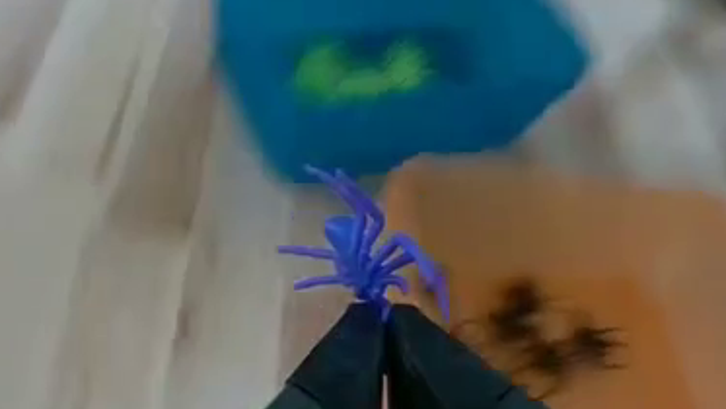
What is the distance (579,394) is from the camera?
29.6 centimetres

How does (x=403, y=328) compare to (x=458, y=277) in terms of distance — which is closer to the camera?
(x=403, y=328)

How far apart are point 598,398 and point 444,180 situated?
0.131 metres

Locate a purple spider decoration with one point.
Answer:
(363,258)

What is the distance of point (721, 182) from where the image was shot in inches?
17.23

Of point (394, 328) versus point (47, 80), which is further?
point (47, 80)

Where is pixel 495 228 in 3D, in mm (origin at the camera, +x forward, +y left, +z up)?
(302, -62, -12)

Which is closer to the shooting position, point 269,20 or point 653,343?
point 653,343

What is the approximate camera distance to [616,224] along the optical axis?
0.316 metres

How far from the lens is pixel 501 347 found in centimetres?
29.7

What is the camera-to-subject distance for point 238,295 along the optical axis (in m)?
0.275

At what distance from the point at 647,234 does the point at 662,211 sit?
0.72 inches

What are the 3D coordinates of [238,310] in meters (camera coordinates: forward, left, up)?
(0.270, 0.054, -0.046)

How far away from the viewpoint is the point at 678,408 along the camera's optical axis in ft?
1.019

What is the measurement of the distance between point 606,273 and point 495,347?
87 millimetres

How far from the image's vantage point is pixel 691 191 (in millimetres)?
303

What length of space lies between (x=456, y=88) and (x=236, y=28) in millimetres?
127

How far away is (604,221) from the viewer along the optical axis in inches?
12.30
